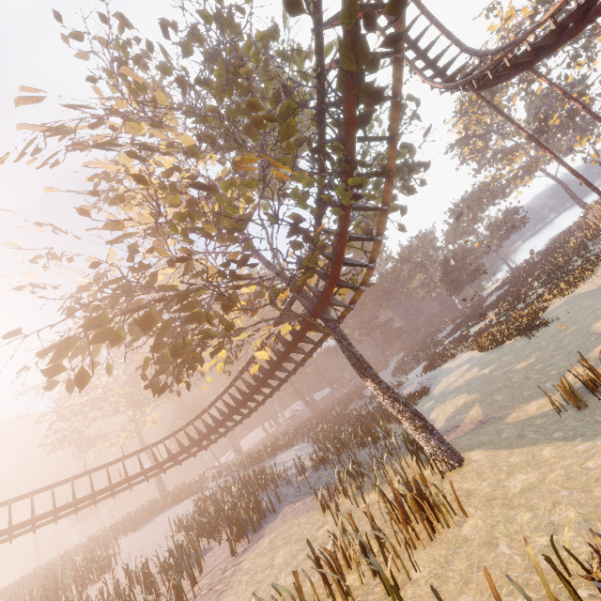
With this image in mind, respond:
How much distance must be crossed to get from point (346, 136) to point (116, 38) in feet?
23.7

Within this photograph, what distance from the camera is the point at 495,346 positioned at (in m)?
20.9

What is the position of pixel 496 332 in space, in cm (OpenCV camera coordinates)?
(1553, 257, 2383)

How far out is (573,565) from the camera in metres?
4.86

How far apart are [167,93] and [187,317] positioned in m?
11.2

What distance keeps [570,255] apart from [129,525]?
51876 mm

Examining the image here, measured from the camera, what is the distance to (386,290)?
5806 centimetres

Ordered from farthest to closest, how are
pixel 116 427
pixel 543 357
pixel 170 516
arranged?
pixel 116 427, pixel 170 516, pixel 543 357

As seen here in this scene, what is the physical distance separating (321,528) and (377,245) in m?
9.73

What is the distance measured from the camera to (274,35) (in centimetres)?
795

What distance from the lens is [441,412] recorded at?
16.9 meters

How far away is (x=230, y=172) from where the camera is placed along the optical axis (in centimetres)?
1830

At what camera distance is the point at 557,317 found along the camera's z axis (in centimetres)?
1833

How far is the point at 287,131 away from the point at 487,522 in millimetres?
10424

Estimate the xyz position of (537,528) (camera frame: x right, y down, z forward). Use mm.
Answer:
(4685, 4500, 5938)

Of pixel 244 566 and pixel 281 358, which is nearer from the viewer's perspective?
pixel 244 566

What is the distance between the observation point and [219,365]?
1470cm

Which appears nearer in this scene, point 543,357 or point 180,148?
point 180,148

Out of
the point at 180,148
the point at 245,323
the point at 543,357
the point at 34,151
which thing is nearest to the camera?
the point at 180,148

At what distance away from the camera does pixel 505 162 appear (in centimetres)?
5409

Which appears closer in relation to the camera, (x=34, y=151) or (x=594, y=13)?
(x=34, y=151)

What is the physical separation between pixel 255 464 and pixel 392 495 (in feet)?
81.8

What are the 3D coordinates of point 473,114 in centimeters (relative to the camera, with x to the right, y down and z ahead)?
(3178, -3419, 5512)
